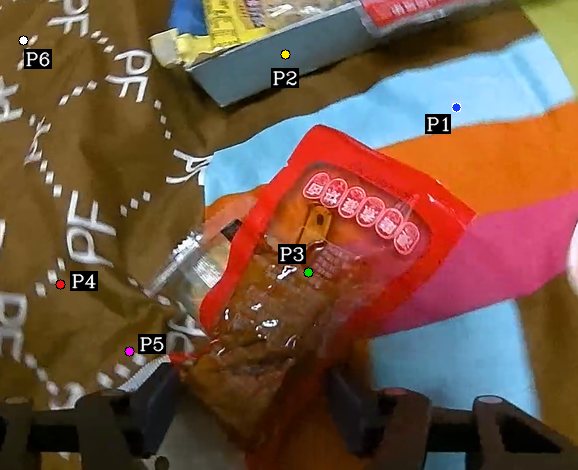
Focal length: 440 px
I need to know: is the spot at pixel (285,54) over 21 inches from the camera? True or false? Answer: False
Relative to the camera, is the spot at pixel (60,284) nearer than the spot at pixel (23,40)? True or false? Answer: True
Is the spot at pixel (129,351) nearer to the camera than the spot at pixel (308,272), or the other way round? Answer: The spot at pixel (308,272)
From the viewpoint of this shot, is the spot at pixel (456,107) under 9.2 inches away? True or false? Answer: True
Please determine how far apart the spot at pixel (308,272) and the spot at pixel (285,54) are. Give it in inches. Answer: 5.2 inches
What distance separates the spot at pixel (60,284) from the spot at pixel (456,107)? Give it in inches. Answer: 8.0 inches
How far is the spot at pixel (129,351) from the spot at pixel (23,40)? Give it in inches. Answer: 8.3 inches
